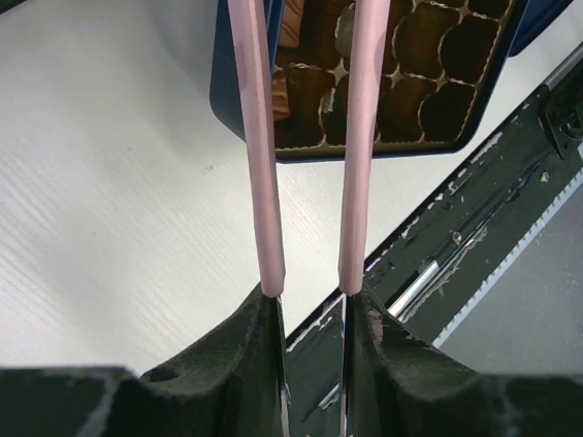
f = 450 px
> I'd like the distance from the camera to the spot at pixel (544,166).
45.2 centimetres
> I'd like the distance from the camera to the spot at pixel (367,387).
8.1 centimetres
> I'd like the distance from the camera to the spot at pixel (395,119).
29.3 centimetres
